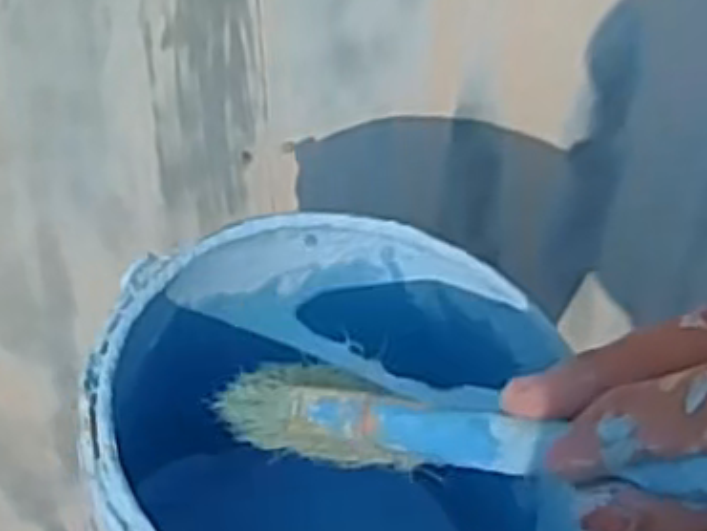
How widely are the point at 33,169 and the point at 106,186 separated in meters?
0.035

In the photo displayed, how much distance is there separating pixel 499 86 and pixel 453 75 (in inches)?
1.03

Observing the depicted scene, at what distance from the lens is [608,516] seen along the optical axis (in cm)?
27.6

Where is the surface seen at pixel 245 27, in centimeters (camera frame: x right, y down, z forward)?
(-4.7, -10.1, 52.1)

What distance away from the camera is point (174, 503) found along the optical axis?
459 millimetres

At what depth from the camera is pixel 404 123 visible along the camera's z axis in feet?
1.912

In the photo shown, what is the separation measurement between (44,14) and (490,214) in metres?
0.259

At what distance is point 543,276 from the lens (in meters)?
0.681

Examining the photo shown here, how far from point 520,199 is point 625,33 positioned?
96mm

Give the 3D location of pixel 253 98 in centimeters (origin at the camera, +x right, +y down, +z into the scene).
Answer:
(-4.6, -7.5, 54.6)

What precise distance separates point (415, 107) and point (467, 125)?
0.107 ft

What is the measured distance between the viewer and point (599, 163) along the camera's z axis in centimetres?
64.5

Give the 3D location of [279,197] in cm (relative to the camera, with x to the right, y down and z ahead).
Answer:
(-3.6, -3.2, 58.3)

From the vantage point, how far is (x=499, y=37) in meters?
0.567

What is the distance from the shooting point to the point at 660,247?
0.706 m

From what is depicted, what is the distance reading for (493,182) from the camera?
62.6 cm

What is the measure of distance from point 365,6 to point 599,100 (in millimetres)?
144

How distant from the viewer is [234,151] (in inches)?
22.08
